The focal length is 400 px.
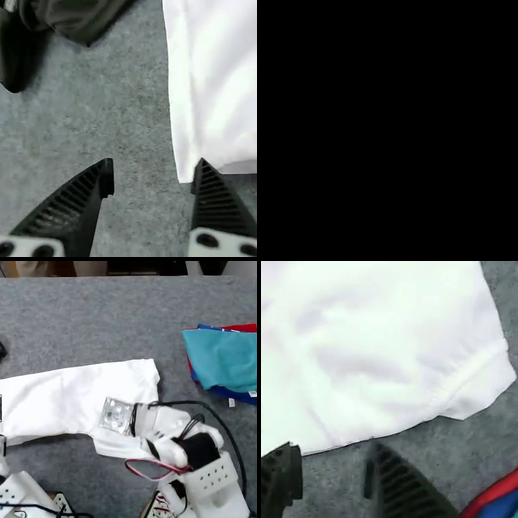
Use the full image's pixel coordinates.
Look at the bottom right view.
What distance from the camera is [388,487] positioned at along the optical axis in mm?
108

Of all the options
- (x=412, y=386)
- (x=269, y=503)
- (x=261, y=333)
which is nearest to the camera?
(x=269, y=503)

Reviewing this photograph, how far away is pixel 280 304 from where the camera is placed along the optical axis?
21.8 cm

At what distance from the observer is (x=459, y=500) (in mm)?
288

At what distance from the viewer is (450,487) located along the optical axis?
0.930 ft

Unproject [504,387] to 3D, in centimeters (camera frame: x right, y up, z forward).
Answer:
(8.0, 0.1, 29.9)

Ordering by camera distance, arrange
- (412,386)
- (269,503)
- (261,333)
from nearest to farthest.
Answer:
(269,503) → (261,333) → (412,386)

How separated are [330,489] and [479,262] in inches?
6.98

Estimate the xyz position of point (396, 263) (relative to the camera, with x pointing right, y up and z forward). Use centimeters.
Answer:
(0.4, 7.7, 25.1)

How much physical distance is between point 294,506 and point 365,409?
2.85 inches

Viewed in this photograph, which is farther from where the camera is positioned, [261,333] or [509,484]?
[509,484]

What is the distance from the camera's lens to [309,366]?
0.23 metres

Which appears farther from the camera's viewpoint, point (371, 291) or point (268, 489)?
point (371, 291)

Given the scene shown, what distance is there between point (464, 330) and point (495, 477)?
109 millimetres

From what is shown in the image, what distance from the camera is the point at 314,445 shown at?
23.3cm

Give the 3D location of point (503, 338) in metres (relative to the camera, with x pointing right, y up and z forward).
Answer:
(0.076, 0.034, 0.289)

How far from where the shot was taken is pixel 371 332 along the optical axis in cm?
24.6

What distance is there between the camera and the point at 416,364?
0.26 meters

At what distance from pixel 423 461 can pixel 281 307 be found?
136mm

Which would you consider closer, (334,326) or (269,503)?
(269,503)

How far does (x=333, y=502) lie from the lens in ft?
0.79

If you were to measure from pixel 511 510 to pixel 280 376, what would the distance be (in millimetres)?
165

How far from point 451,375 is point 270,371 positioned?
0.12 meters
